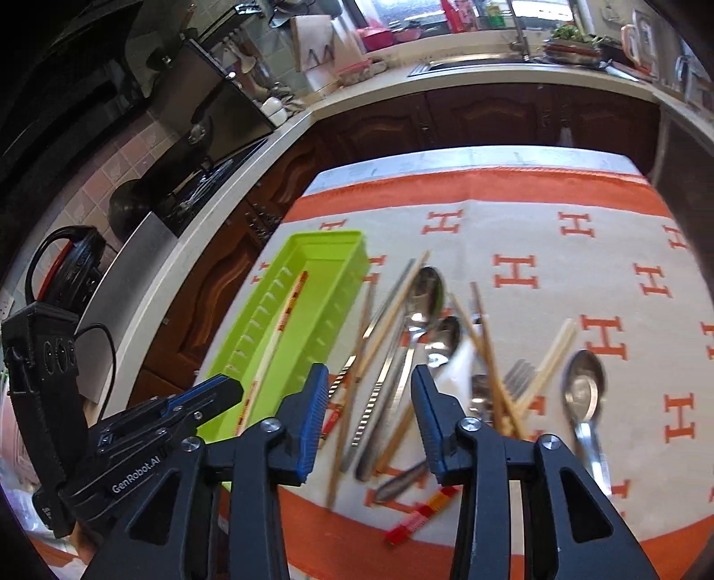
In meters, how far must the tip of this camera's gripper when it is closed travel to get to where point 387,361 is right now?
0.122

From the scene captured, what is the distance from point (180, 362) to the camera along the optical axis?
16.29 inches

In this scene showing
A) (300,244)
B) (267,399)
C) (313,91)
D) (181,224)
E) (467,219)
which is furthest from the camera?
(313,91)

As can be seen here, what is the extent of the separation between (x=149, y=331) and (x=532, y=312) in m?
0.528

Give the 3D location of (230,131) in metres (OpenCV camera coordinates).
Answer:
(-0.452, -0.570, 0.671)

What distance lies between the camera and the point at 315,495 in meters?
0.197

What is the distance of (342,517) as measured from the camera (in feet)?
0.586

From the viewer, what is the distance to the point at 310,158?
0.730 metres

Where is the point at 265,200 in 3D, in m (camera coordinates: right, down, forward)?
(-0.251, -0.258, 0.592)

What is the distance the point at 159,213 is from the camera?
0.581 m

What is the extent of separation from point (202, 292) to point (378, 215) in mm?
360

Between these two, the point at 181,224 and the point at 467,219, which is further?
the point at 181,224

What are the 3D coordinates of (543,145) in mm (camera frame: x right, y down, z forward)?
(502, -466, 569)

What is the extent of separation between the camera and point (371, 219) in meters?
0.383

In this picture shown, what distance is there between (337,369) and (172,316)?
0.347 metres

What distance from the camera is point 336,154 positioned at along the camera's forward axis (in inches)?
31.99

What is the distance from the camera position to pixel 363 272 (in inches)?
12.53

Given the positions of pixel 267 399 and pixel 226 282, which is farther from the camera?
pixel 226 282

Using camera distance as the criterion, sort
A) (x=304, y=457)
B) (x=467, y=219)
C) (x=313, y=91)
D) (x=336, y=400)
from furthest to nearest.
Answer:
(x=313, y=91) → (x=467, y=219) → (x=336, y=400) → (x=304, y=457)

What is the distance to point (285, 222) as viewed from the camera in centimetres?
48.1

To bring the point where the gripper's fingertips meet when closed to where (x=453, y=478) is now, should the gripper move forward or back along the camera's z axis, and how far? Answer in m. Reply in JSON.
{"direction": "back", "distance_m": 0.065}

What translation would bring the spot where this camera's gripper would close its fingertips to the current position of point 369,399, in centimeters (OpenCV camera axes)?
(-0.1, 4.6, 10.4)

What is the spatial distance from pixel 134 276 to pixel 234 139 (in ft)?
2.028

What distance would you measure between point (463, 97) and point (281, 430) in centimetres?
81.4

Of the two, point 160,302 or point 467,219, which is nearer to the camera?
point 467,219

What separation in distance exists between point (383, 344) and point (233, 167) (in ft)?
2.134

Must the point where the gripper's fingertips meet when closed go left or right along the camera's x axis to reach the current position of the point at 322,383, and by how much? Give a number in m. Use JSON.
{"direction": "left", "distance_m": 0.020}
